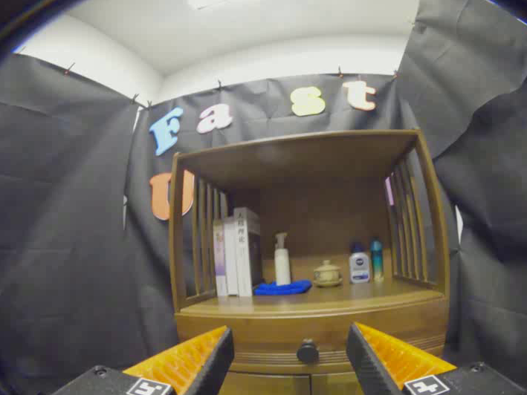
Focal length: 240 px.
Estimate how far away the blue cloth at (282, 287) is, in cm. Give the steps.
Real size ≈ 15.4 cm
Edges: (253, 291), (310, 285)
Size in pixels = sqrt((310 - 253)^2 + (291 - 285)^2) = 57 px
Distance = focal length * real size / size in pixels = 240 * 15.4 / 57 = 64.8 cm
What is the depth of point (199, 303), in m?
0.511
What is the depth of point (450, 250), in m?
0.923
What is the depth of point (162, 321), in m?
1.072
